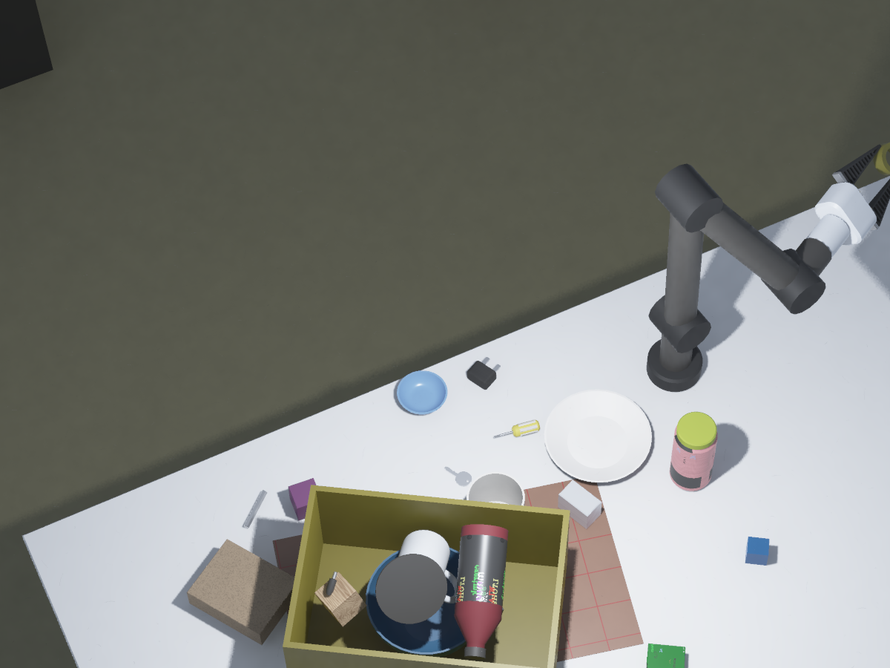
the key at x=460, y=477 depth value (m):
3.52
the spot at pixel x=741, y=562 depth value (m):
3.44
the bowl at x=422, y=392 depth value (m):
3.60
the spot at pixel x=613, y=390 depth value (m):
3.60
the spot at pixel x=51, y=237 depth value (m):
4.64
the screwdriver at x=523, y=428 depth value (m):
3.55
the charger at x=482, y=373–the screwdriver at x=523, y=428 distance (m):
0.12
